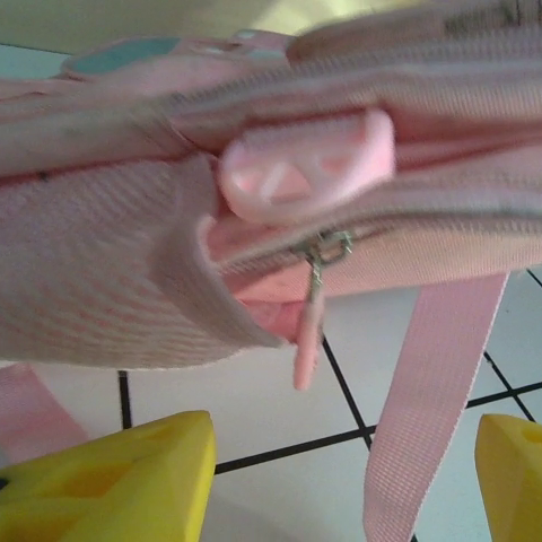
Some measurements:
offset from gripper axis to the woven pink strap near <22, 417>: 124 mm to the left; 53 mm down.
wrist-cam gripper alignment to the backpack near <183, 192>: 29 mm to the left; 50 mm up.
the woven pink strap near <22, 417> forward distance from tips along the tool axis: 58 mm.
